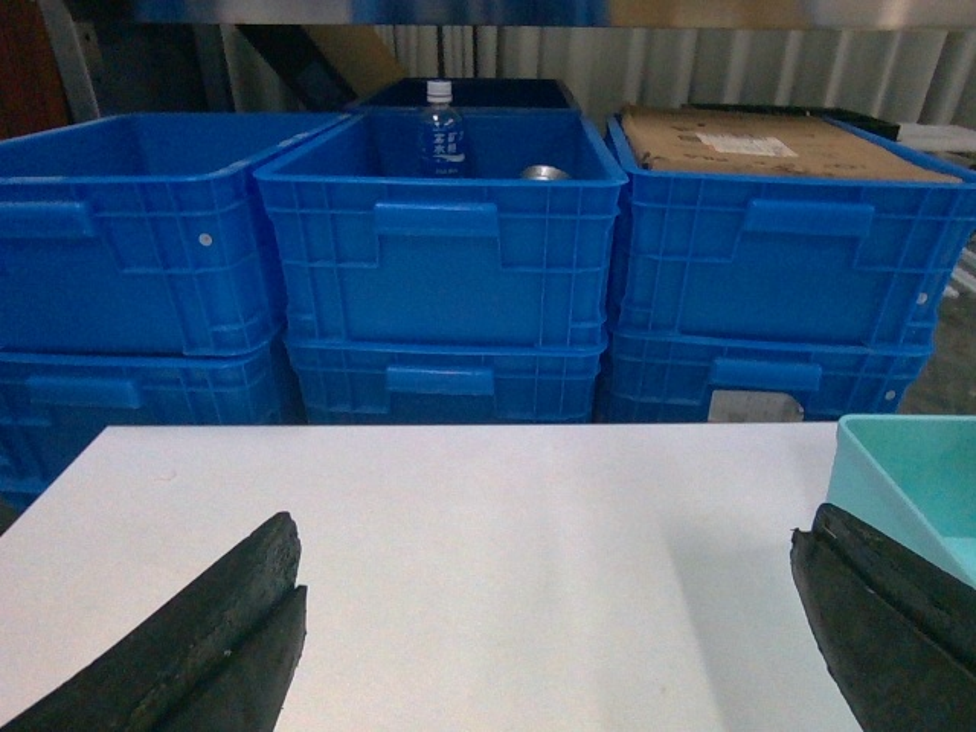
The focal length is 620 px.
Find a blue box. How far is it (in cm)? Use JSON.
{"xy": [493, 258], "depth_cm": 54.4}
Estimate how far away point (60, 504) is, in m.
0.482
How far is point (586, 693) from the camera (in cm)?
34.5
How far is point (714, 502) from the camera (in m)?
0.485
